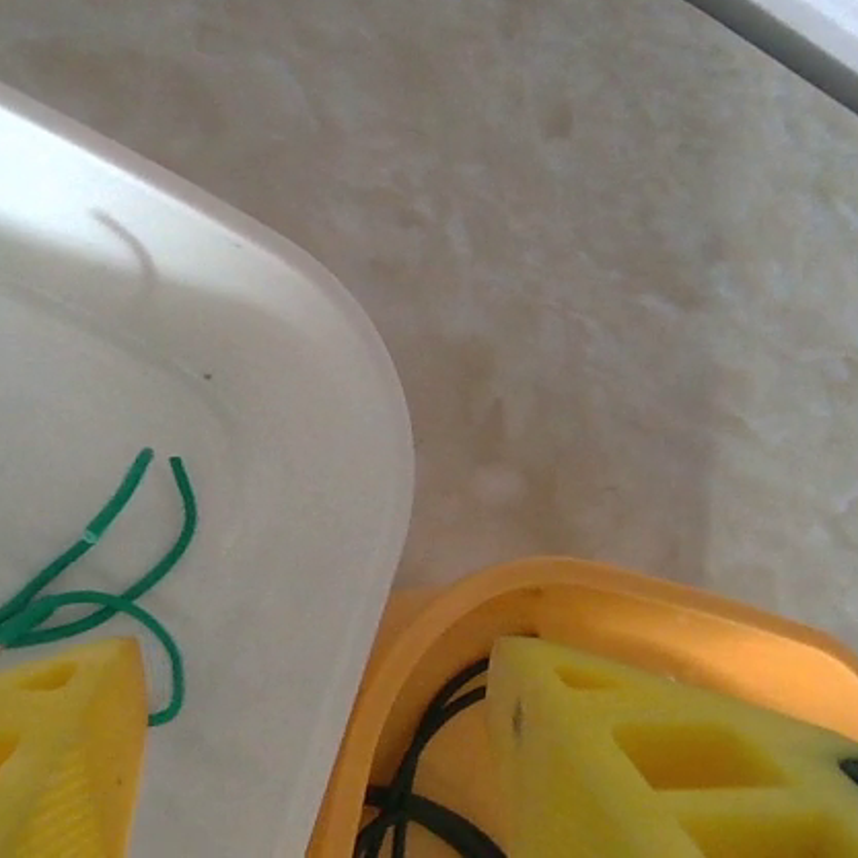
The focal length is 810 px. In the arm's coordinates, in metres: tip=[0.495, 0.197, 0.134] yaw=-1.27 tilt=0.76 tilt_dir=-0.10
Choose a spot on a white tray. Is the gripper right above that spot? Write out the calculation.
White tray: at (27, 307)
Going straight down, the gripper lands at: (152, 619)
Gap right in the image ≈ -0.035 m
Gap up in the image ≈ 0.076 m
Image right, in the arm's axes = (cos(yaw), sin(yaw)) = (cos(-1.27), sin(-1.27)) = (0.296, -0.955)
Image up, in the arm's axes = (-sin(yaw), cos(yaw)) = (0.955, 0.296)
Move = gap right * image right + gap up * image up = -0.035 * (0.296, -0.955) + 0.076 * (0.955, 0.296) = (0.062, 0.056) m
Goal = tip + move = (0.495, 0.197) + (0.062, 0.056) = (0.557, 0.253) m
Distance to move = sqrt(0.062^2 + 0.056^2) = 0.084 m
Lined up (within 0.02 m)? 0.084 >= 0.02, so no
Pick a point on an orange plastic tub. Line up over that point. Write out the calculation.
Orange plastic tub: at (809, 692)
Going straight down, the gripper lands at: (152, 619)
Gap right in the image ≈ 0.165 m
Gap up in the image ≈ -0.020 m
Image right, in the arm's axes = (cos(yaw), sin(yaw)) = (cos(-1.27), sin(-1.27)) = (0.296, -0.955)
Image up, in the arm's axes = (-sin(yaw), cos(yaw)) = (0.955, 0.296)
Move = gap right * image right + gap up * image up = 0.165 * (0.296, -0.955) + (-0.020) * (0.955, 0.296) = (0.030, -0.163) m
Goal = tip + move = (0.495, 0.197) + (0.030, -0.163) = (0.525, 0.034) m
Distance to move = sqrt(0.030^2 + (-0.163)^2) = 0.166 m
Lined up before the move (within 0.02 m)? 0.166 >= 0.02, so no
